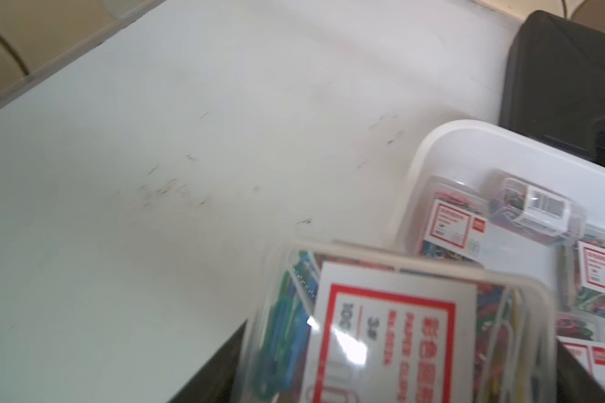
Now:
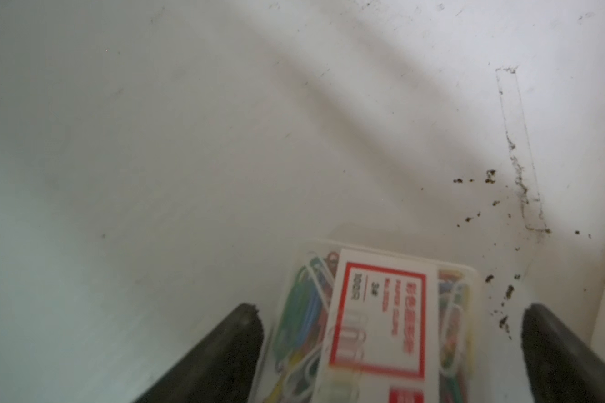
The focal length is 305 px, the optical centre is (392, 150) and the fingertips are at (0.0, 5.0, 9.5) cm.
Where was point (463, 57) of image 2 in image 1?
[271, 221]
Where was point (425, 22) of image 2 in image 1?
[243, 204]
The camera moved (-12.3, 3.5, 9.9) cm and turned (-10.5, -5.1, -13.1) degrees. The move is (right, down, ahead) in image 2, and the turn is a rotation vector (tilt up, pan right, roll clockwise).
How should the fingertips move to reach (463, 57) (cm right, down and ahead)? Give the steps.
Match in image 1: (271, 221)
Lens distortion: small
Without the rotation = (271, 221) rotated by (10.5, 5.1, 13.1) degrees = (297, 138)
Disparity in x = 297 - 463 = -166 px
Pixels from centre = 297 - 392 = -95 px
Depth = (focal length * move right - pixels from centre * move ahead) / disparity = (305 * (-12.3) - (-95) * 9.9) / (-166) = (-3751.5 - (-940.5)) / (-166) = -2811 / (-166) = 16.9 cm
Right of the camera ≈ 3.9 cm
Down from the camera ≈ -4.8 cm
Offset = (right, down, depth) - fingertips = (3.9, -4.8, 16.9) - (0.0, 5.0, 9.5) = (3.9, -9.8, 7.4) cm
Between the fingers? no
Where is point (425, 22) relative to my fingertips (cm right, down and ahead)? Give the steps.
Match in image 1: (243, 204)
Lens distortion: small
Without the rotation = (243, 204) rotated by (10.5, 5.1, 13.1) degrees = (274, 117)
Disparity in x = 274 - 425 = -151 px
Pixels from centre = 274 - 392 = -118 px
Depth = (focal length * move right - pixels from centre * move ahead) / disparity = (305 * (-12.3) - (-118) * 9.9) / (-151) = (-3751.5 - (-1168.2)) / (-151) = -2583.3 / (-151) = 17.1 cm
Right of the camera ≈ 1.8 cm
Down from the camera ≈ -6.7 cm
Offset = (right, down, depth) - fingertips = (1.8, -6.7, 17.1) - (0.0, 5.0, 9.5) = (1.8, -11.7, 7.6) cm
Between the fingers? no
